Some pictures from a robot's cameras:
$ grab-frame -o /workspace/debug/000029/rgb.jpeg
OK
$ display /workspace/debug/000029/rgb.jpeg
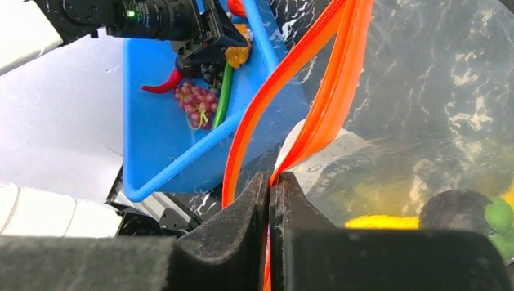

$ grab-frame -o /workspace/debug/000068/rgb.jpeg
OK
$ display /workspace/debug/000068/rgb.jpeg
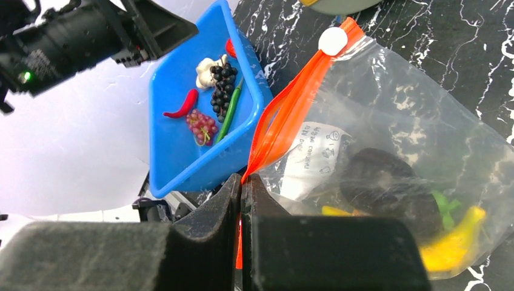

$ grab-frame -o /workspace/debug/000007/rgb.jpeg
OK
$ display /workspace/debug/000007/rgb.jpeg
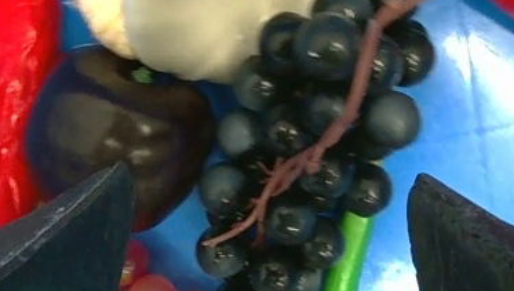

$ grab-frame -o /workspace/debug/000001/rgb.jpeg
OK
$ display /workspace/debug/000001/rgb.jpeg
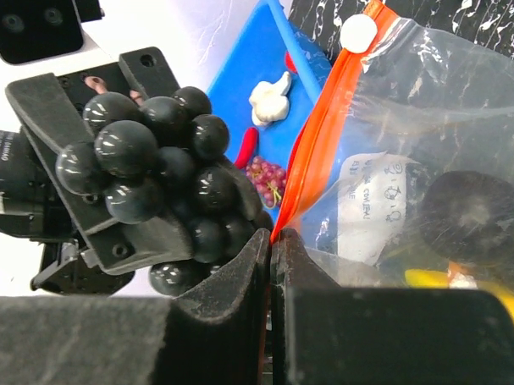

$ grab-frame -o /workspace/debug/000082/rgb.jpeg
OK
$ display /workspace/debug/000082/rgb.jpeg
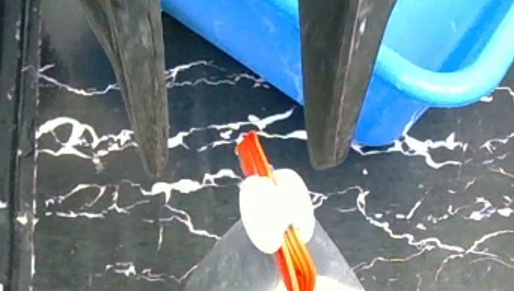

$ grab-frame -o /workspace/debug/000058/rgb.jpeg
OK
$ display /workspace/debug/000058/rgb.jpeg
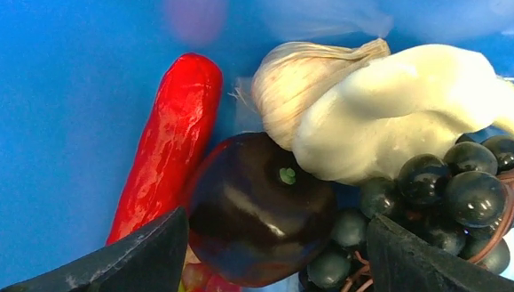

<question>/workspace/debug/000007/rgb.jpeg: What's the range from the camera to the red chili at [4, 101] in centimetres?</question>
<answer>21.1</answer>
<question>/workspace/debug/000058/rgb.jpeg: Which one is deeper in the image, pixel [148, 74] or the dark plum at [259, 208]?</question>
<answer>pixel [148, 74]</answer>
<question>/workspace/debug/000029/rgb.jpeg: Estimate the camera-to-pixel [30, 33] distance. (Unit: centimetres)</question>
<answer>38.9</answer>
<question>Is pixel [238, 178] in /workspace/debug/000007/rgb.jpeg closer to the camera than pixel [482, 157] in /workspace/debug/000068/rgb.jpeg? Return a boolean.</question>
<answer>true</answer>
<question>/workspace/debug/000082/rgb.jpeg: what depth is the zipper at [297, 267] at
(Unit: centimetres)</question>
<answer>13.3</answer>
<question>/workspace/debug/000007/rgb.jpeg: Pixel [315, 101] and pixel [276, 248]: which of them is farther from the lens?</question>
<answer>pixel [276, 248]</answer>
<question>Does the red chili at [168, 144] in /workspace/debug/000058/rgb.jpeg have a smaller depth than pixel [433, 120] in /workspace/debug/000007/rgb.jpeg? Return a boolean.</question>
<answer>true</answer>
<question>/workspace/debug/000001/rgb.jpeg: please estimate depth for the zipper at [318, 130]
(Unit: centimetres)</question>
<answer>13.2</answer>
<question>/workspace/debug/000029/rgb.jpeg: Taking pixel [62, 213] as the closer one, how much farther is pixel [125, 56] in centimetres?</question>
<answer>24.7</answer>
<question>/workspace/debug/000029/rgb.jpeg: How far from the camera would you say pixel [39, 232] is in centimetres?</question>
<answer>43.4</answer>
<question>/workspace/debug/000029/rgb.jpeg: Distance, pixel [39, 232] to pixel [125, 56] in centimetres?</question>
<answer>37.6</answer>
